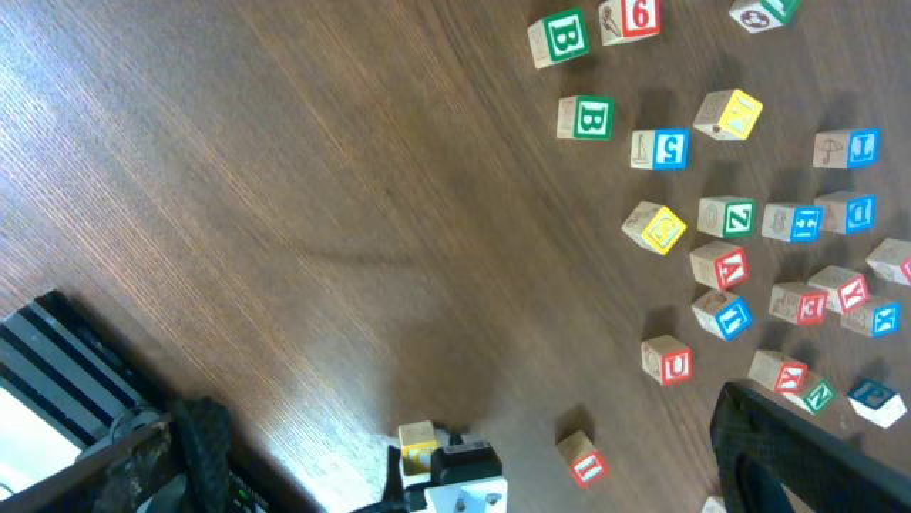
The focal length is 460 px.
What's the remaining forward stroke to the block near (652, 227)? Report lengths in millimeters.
That'd be 273 millimeters.
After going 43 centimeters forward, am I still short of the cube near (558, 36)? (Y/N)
N
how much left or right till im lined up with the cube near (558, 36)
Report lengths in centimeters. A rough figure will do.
For the cube near (558, 36): 7 centimeters to the right.
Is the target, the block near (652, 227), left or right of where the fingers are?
I'm going with right.
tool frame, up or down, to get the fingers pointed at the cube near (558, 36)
To aim directly at the cube near (558, 36), the end effector must shift, in its own frame, up.
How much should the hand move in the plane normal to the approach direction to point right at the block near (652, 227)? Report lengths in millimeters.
In gripper coordinates, pointing the fingers straight at the block near (652, 227) calls for a shift of 157 millimeters to the right and 68 millimeters down.
